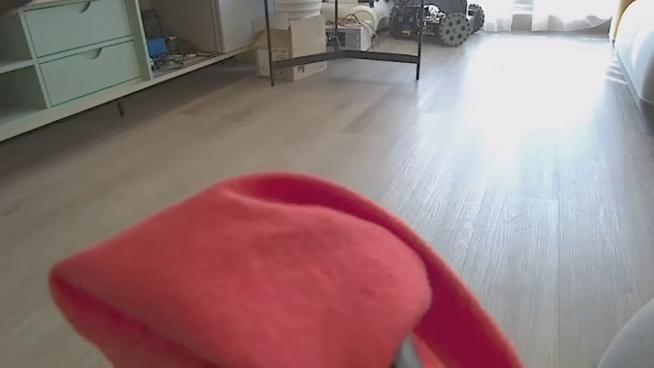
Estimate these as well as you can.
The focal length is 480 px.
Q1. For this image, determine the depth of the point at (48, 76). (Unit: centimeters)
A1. 152.2 cm

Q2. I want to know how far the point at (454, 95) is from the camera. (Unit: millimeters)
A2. 2138 mm

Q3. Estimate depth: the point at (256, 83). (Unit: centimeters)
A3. 246.6 cm

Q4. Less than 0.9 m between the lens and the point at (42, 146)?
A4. No

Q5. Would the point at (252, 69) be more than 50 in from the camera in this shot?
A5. Yes

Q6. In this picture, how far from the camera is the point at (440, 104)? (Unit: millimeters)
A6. 2039 mm

